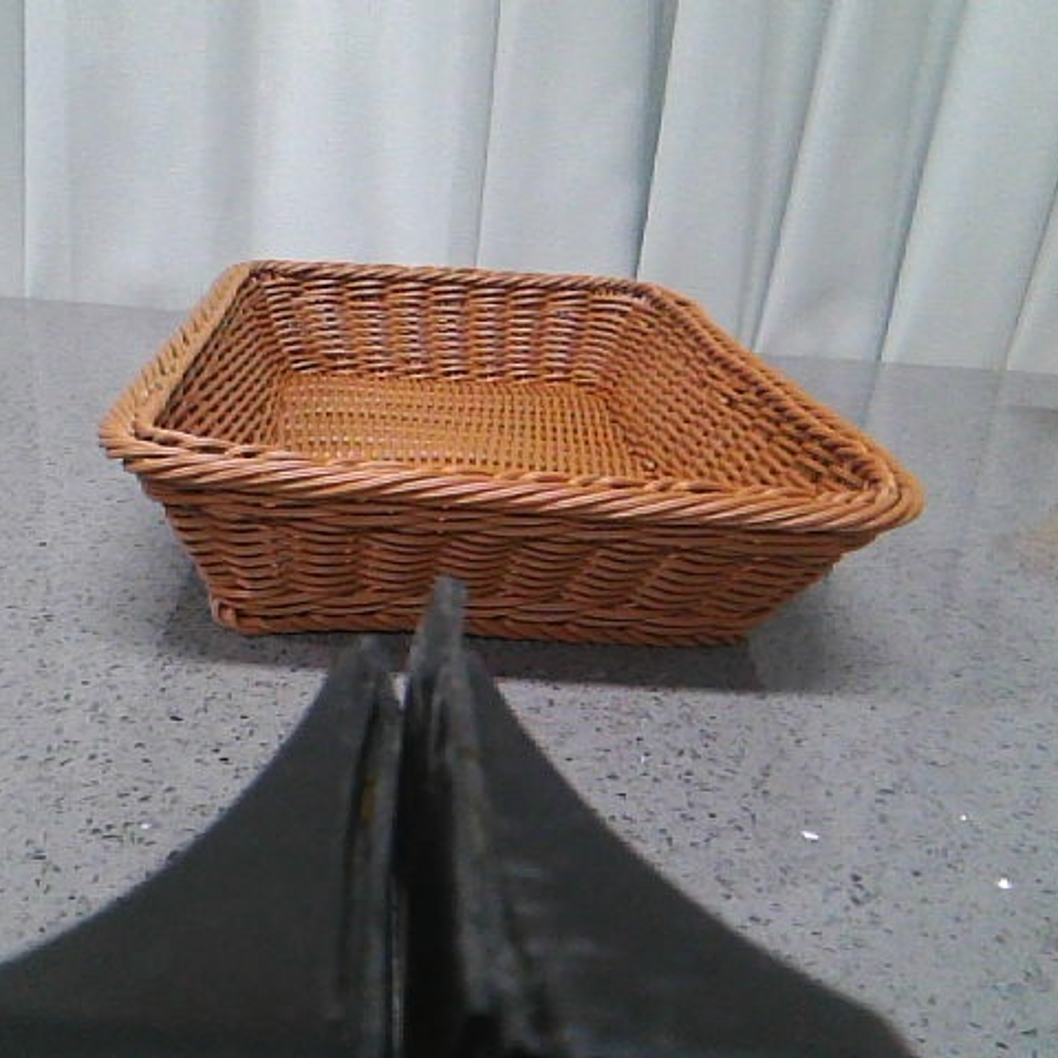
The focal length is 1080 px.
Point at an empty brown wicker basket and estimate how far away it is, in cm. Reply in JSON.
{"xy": [505, 503], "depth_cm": 28.9}
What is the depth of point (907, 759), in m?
0.304
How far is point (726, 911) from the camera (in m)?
0.241
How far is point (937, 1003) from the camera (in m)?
0.221
